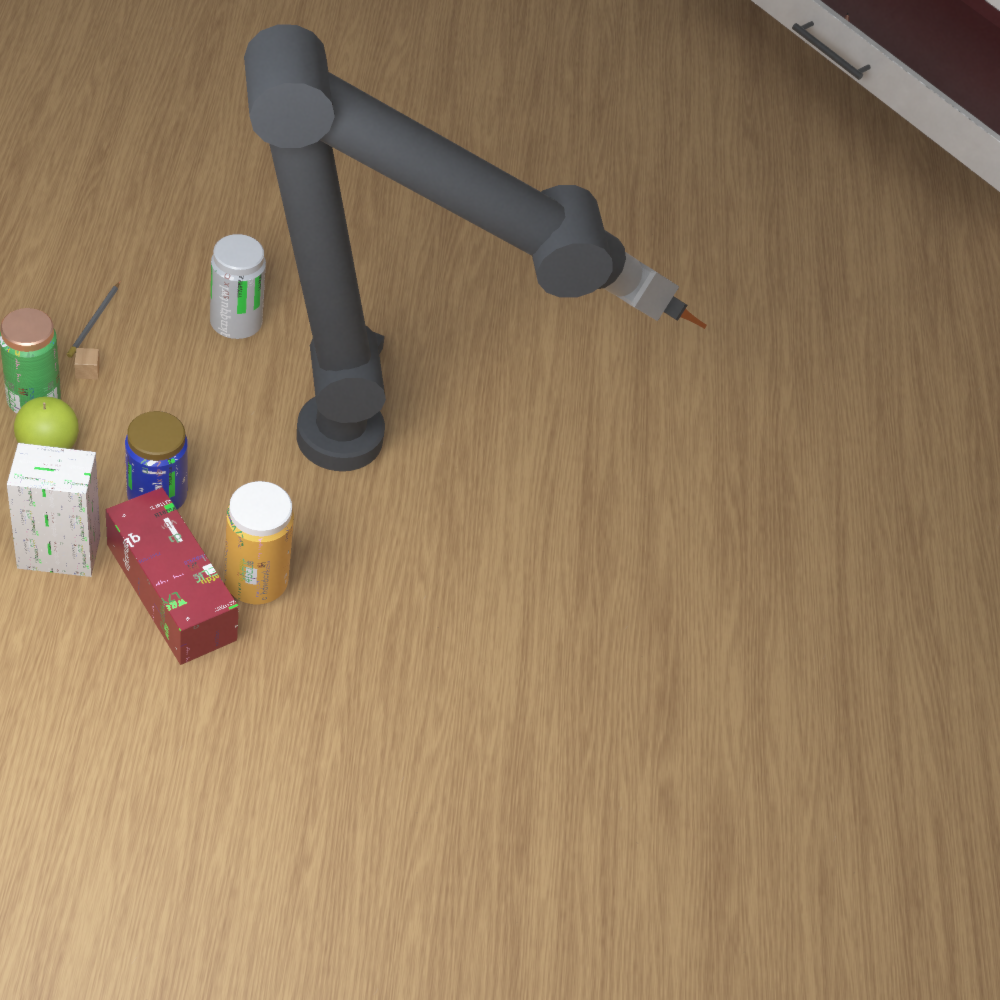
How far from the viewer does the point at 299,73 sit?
5.565ft

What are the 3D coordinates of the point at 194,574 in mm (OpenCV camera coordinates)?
(-347, 85, 1959)

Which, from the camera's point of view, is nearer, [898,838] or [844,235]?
[898,838]

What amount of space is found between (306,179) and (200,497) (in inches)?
19.07

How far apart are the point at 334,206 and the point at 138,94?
833 mm

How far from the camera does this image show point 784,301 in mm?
2485

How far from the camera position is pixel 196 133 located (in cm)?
251.8

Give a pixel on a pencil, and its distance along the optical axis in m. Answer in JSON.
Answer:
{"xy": [92, 321], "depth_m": 2.255}

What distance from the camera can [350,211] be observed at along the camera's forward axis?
2466 millimetres

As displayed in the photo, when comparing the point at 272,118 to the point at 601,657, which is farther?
the point at 601,657

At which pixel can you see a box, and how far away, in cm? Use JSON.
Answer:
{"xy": [54, 509], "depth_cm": 192.1}

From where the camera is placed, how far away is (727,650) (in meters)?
2.092

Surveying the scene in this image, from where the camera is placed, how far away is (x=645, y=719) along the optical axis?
201.4 cm

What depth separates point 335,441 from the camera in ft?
7.075

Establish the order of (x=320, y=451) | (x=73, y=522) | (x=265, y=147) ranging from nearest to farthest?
(x=73, y=522) < (x=320, y=451) < (x=265, y=147)

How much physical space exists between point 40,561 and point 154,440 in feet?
0.632

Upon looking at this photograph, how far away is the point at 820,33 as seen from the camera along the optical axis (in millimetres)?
2673

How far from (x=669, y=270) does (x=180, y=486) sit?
821mm

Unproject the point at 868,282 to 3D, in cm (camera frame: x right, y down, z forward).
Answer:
(54.3, -32.0, 253.6)
